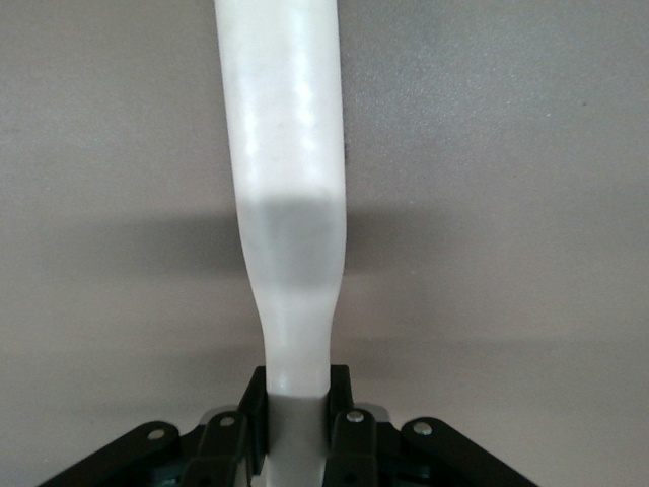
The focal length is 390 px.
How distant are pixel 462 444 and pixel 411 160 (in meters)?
0.113

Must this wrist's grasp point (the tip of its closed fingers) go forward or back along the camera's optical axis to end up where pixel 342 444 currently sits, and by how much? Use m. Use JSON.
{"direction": "back", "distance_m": 0.062}

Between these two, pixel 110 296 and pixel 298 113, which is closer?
pixel 298 113

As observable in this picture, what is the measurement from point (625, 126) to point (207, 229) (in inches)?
7.34

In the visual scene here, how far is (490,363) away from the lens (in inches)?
7.39

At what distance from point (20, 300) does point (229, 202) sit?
5.01 inches

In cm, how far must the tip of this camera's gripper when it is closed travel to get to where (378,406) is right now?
5.3

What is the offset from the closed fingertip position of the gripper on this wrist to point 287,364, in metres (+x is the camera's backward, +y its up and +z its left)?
(0.017, 0.015, 0.004)

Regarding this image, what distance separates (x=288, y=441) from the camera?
0.151 metres

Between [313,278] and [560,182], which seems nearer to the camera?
[313,278]

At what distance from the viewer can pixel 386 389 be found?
195 mm

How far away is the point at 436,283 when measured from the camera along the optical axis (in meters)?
0.182

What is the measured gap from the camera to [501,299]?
0.181 meters

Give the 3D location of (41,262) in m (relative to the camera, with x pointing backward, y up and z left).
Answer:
(-0.198, -0.009, 0.146)

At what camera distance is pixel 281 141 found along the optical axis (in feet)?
0.433

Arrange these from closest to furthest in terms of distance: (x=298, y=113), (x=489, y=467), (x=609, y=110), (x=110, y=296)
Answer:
1. (x=489, y=467)
2. (x=298, y=113)
3. (x=609, y=110)
4. (x=110, y=296)

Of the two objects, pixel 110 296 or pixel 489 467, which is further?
pixel 110 296

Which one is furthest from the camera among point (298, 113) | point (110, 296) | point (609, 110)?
point (110, 296)

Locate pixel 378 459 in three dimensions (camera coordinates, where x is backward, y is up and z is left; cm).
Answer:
(-10.5, -5.7, -1.4)

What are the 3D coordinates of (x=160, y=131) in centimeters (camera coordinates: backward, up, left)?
(-17.8, 5.2, 7.6)

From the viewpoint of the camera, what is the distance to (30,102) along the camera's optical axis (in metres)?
0.181

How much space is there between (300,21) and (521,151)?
0.105 meters

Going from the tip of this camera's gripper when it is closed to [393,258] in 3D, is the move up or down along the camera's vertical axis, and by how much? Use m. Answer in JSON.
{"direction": "up", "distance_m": 0.054}

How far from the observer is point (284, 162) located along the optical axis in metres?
0.133

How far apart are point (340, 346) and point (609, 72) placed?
0.539 ft

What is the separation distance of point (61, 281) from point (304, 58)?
168mm

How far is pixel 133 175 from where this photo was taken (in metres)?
0.184
